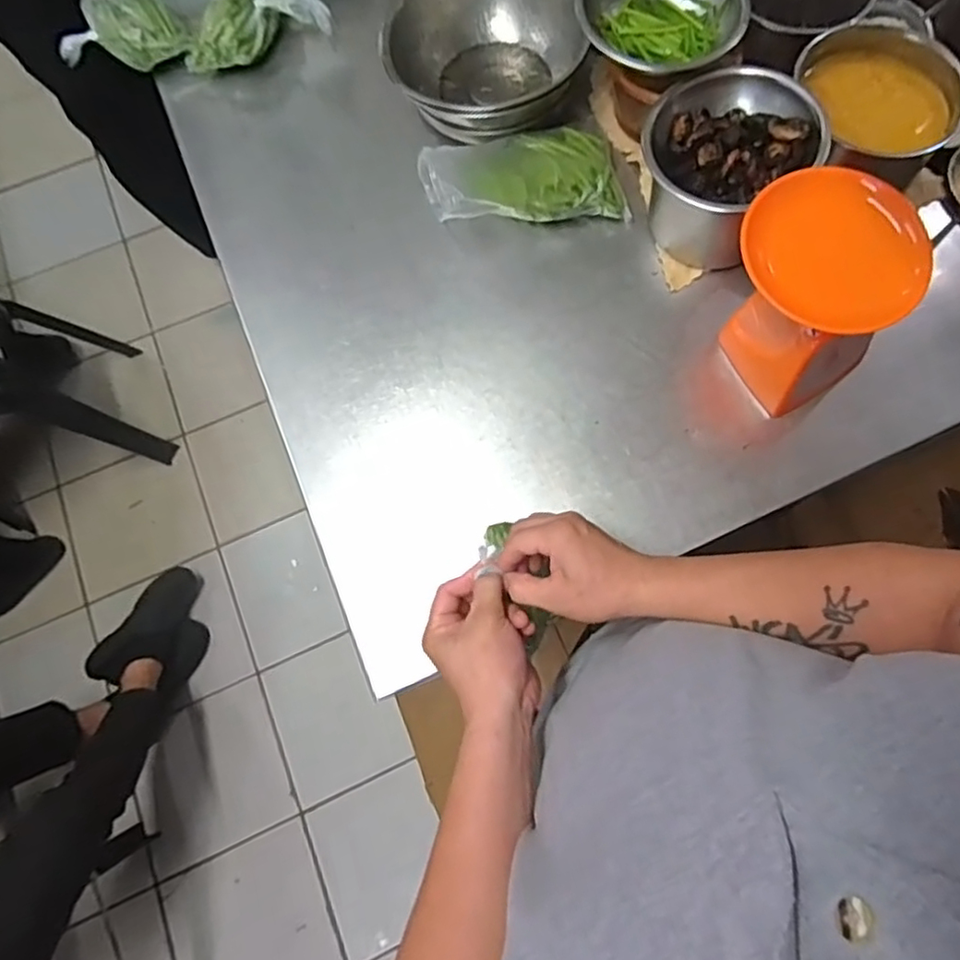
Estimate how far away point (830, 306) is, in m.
0.56
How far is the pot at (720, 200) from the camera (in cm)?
68.9
